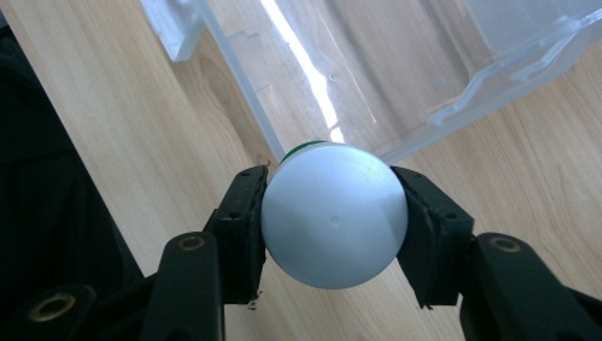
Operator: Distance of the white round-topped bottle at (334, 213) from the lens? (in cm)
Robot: 7.4
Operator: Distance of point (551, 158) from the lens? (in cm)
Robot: 26.8
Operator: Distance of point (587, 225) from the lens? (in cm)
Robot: 26.7
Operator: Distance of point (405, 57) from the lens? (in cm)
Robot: 26.8
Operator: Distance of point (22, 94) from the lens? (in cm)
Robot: 29.7
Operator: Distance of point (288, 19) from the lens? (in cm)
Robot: 26.7
